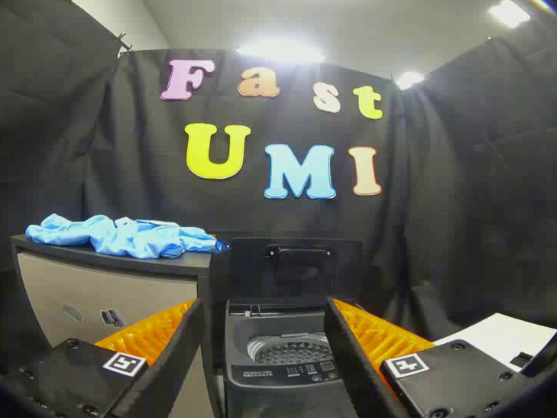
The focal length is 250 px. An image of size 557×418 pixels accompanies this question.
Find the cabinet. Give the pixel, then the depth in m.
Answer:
[105,297], 0.288 m

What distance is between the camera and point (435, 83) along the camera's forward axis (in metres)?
1.070

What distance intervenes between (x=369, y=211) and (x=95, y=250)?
4.021 ft

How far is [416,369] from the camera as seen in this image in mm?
60

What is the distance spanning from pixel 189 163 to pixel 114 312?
92.8cm

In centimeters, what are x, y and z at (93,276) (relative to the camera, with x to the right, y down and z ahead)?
(-27.1, 11.6, 28.2)

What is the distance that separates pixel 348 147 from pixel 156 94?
3.506ft

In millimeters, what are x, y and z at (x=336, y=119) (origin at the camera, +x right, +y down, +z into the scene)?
(323, -563, 1274)

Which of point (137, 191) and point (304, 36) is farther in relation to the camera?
point (304, 36)

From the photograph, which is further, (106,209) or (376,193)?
(376,193)

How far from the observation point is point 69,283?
0.272 meters

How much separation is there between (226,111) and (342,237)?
3.073 feet

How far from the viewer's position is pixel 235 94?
3.840 ft

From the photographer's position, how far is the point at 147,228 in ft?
1.581

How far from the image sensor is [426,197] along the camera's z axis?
115.3 cm

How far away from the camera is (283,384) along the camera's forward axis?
31.7cm

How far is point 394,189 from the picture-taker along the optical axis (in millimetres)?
1288

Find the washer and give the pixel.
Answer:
(283,362)
